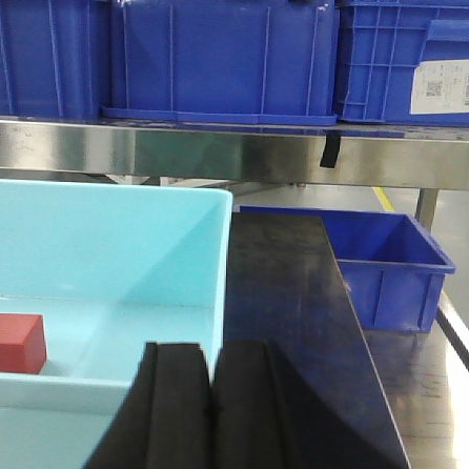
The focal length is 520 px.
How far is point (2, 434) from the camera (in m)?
0.21
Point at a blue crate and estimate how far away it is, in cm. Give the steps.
Position in the image: (247, 62)
Edge pixels: (111, 58), (334, 62)
Span in pixels = √((334 − 111)² + (62 − 58)²) = 223 px
True span ≈ 32.6 cm
Distance = focal length × true span ÷ span in pixels = 520 × 32.6 ÷ 223 = 76.0 cm
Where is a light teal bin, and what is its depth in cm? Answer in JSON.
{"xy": [119, 265], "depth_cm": 41.6}
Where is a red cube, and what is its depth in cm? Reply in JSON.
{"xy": [9, 342], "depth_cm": 30.9}
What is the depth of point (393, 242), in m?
1.40
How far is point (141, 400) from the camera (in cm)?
9.3
